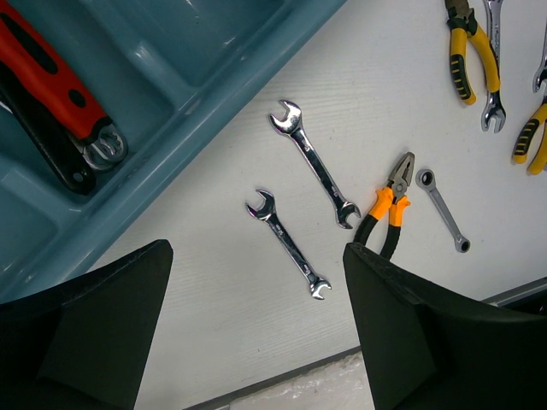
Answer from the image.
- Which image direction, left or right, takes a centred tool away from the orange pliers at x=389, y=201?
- left
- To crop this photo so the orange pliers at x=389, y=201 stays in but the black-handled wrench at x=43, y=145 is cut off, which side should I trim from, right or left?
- left
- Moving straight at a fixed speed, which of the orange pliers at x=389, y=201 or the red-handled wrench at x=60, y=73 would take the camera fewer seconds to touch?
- the red-handled wrench
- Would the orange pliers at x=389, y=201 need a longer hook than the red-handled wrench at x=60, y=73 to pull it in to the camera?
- yes
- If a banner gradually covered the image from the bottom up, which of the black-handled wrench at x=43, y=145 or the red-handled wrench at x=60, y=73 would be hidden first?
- the black-handled wrench
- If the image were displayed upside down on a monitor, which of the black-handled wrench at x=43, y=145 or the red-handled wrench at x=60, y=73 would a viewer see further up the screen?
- the black-handled wrench
